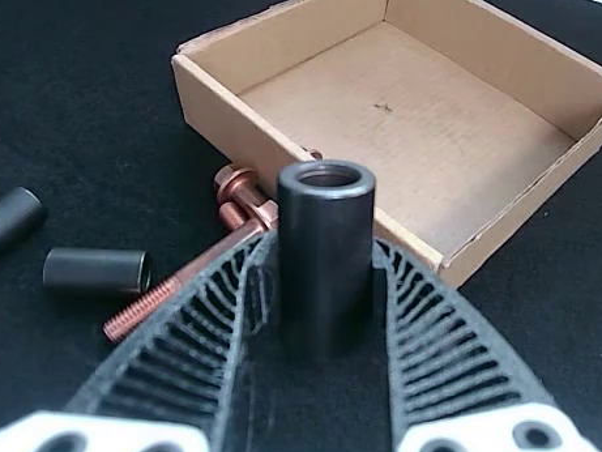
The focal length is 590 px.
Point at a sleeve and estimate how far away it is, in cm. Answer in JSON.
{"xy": [323, 199], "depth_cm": 11.1}
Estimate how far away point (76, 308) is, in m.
0.231
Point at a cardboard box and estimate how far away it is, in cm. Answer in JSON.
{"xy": [294, 30], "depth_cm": 32.7}
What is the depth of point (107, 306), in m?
0.233
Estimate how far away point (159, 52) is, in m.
0.368
